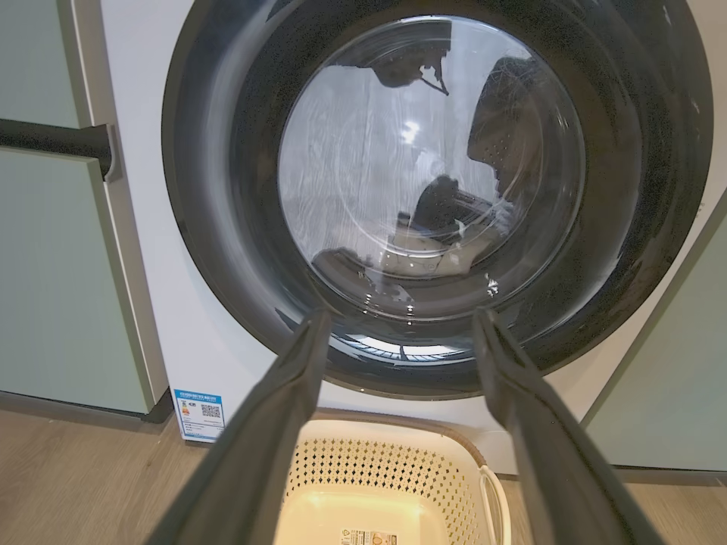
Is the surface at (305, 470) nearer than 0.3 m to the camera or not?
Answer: no
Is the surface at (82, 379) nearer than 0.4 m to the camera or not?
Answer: no
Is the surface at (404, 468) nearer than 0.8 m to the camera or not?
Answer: yes
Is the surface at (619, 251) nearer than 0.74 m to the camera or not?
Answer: yes
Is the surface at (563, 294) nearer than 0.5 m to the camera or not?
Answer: yes
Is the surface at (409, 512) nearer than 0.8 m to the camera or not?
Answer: yes
